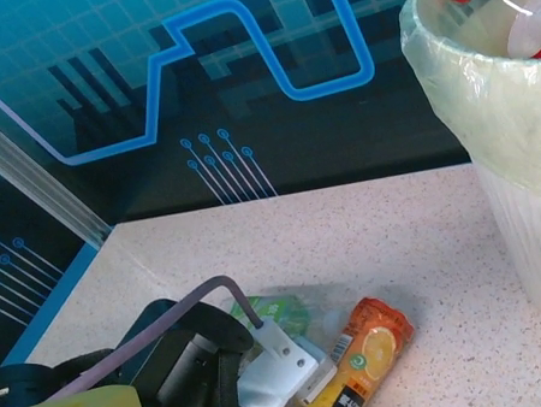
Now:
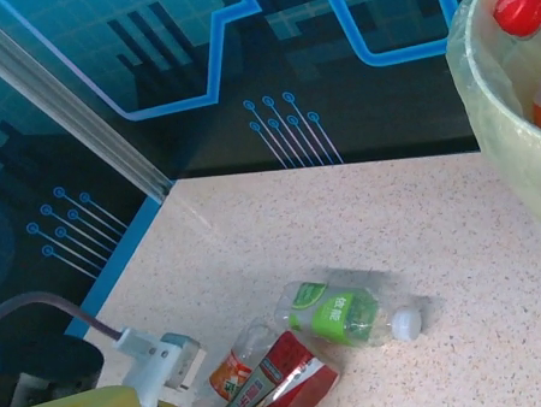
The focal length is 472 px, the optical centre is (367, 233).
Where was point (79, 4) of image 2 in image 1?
[21, 51]
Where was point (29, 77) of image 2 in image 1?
out of view
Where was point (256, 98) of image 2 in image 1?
[192, 136]
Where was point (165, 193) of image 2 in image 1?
[103, 238]
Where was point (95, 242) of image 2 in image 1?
[27, 288]
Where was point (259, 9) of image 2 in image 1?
[192, 51]
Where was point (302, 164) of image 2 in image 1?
[238, 199]
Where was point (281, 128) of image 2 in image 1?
[218, 164]
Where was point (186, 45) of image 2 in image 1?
[125, 87]
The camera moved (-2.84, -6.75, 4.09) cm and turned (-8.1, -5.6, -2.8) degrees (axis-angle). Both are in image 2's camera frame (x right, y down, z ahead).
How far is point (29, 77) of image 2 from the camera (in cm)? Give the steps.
Same point in image 1: out of view, so can't triangulate
Depth by eye ≈ 73.3 cm
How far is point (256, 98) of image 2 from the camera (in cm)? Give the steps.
Same point in image 1: (192, 136)
Lens distortion: small
Without the rotation = (192, 136) rotated by (8.1, 5.6, 2.8) degrees = (243, 61)
Parallax in y = 61 - 98 = -37 px
Pixels from centre = 61 - 233 = -172 px
Depth = (focal length * move down - pixels from centre * move ahead) / parallax = (472 * (-6.75) - (-172) * 4.09) / (-37) = (-3186 - (-703.48)) / (-37) = -2482.52 / (-37) = 67.1 cm
